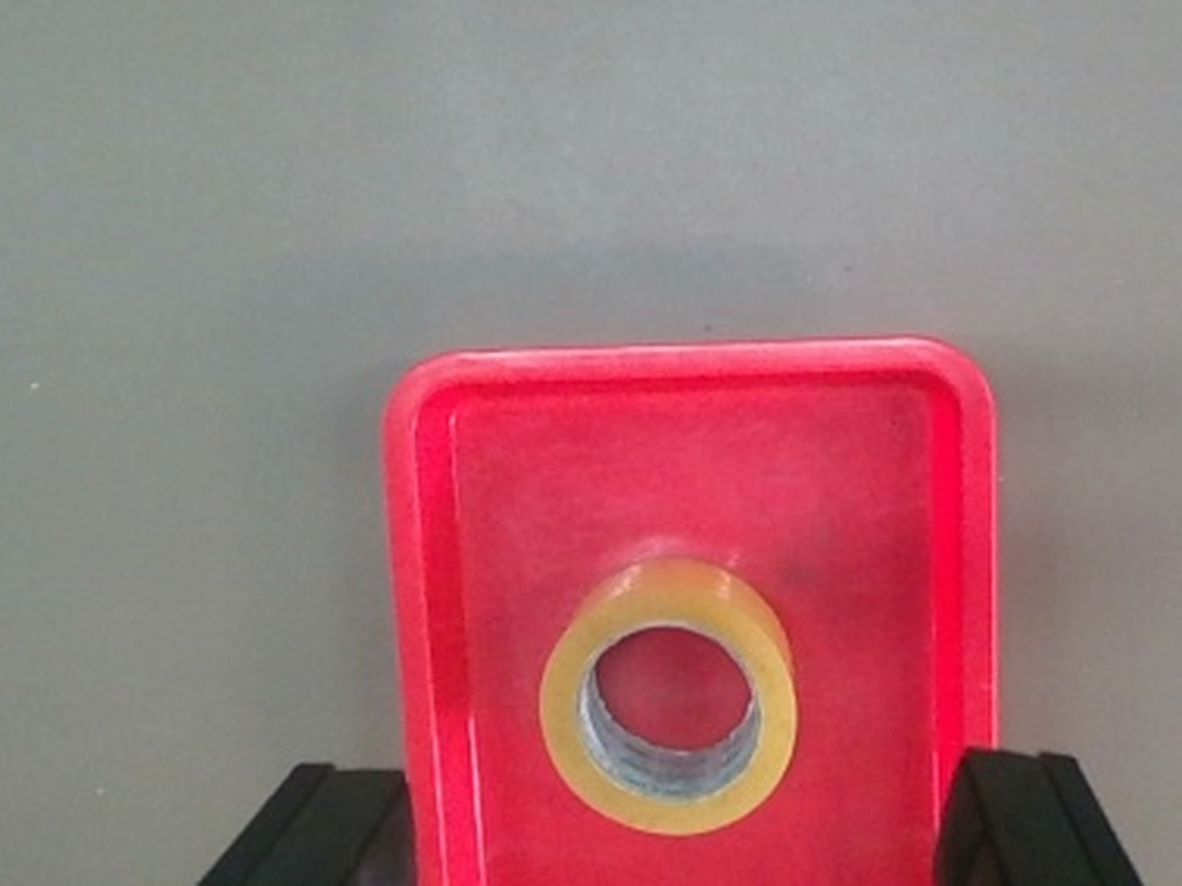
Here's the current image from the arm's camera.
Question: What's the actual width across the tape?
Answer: Maybe 10.9 cm.

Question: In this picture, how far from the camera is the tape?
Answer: I'd say 52.0 cm.

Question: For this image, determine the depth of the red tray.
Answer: Somewhere near 52.4 cm.

